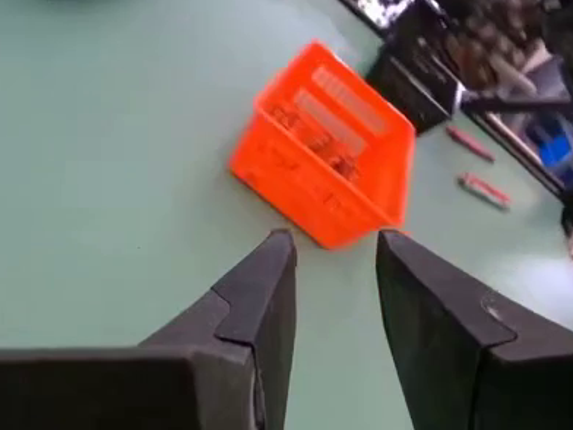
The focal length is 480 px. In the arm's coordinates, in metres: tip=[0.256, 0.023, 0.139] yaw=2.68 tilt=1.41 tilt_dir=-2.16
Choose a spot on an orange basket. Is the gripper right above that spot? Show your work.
Orange basket: at (341, 202)
Going straight down, the gripper lands: below the image
Gap right in the image ≈ 0.084 m
Gap up in the image ≈ 0.172 m
Image right, in the arm's axes = (cos(yaw), sin(yaw)) = (cos(2.68), sin(2.68)) = (-0.895, 0.445)
Image up, in the arm's axes = (-sin(yaw), cos(yaw)) = (-0.445, -0.895)
Move = gap right × image right + gap up × image up = 0.084 × (-0.895, 0.445) + 0.172 × (-0.445, -0.895) = (-0.152, -0.117) m
Target = tip + move = (0.256, 0.023) + (-0.152, -0.117) = (0.104, -0.094) m
Length of the move = √((-0.152)² + (-0.117)²) = 0.192 m
Lined up (within 0.02 m)? 0.192 ≥ 0.02, so no
